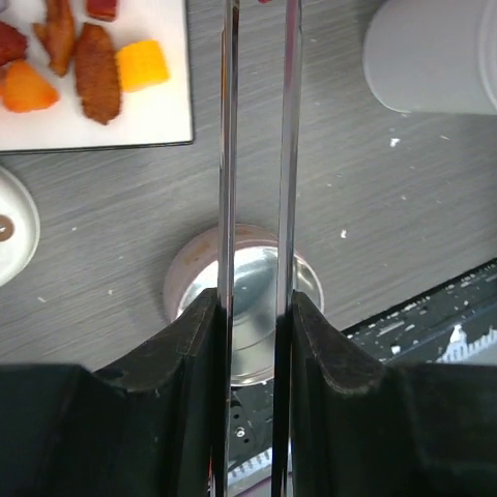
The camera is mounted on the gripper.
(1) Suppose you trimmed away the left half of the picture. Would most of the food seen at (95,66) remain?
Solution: no
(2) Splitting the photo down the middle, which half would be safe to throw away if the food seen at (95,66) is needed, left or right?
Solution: right
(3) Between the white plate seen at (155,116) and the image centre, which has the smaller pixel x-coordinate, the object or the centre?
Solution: the object
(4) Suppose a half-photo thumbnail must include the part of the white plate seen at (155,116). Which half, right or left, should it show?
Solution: left
